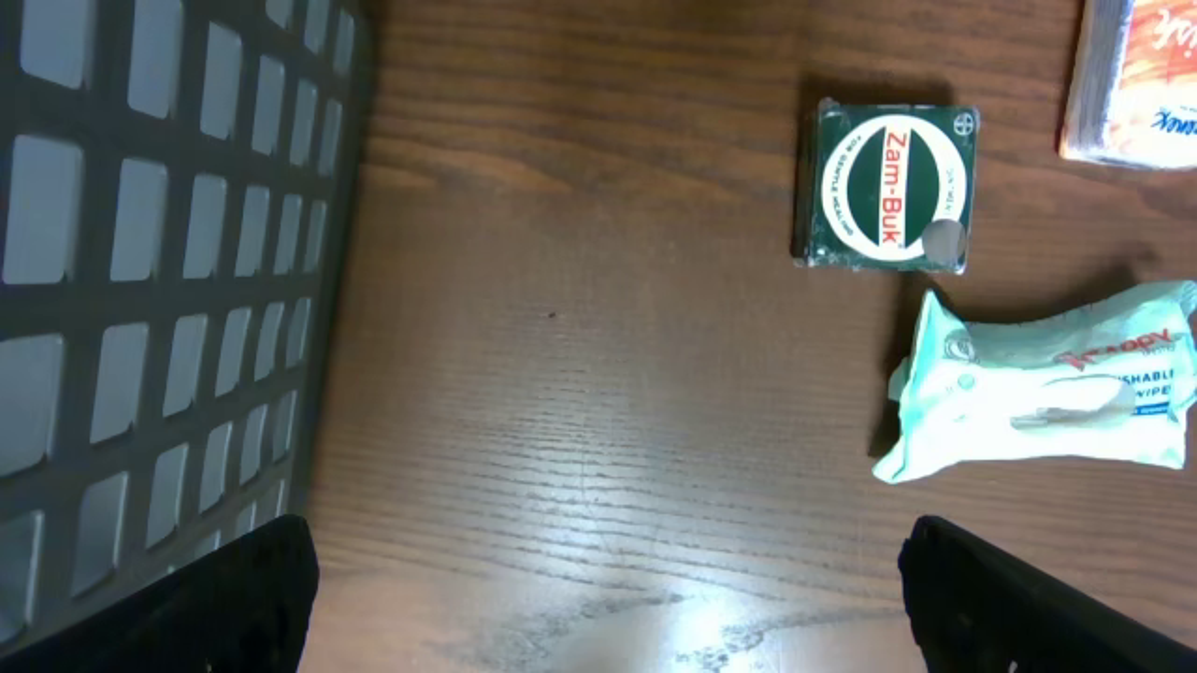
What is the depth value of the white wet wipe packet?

It's 8.8 in away.

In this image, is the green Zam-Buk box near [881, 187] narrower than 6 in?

Yes

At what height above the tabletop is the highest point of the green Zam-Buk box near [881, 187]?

It reaches 1.1 in.

